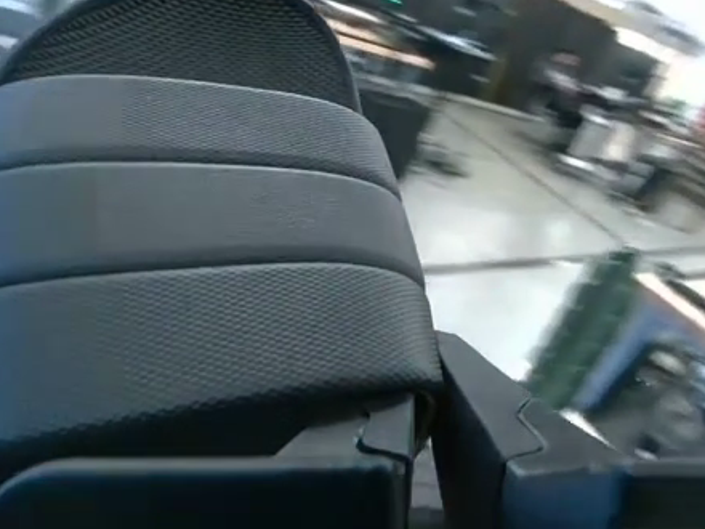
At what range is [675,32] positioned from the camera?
4580 mm

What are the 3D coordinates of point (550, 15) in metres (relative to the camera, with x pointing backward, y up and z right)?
(-4.577, 2.250, 1.790)

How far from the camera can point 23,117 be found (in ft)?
0.279

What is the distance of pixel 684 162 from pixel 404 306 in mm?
5666

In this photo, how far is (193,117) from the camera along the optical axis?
92 millimetres

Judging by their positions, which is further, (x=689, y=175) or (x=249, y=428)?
(x=689, y=175)

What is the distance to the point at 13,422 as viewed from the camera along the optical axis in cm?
6.7

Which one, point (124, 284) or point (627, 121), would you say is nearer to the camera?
point (124, 284)

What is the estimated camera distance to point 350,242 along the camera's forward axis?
89mm

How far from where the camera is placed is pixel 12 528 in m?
0.036

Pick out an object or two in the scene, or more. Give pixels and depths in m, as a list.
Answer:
- black slide (170,249): 0.080 m

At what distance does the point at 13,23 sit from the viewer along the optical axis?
241.0 centimetres

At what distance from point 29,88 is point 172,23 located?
0.092ft

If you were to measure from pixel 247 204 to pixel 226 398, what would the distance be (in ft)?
0.106

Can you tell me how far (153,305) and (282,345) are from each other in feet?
0.062

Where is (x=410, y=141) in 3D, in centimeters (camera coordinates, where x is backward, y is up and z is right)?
(-365.0, 86.3, 41.8)

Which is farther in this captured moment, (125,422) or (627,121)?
(627,121)

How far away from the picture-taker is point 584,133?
4918mm
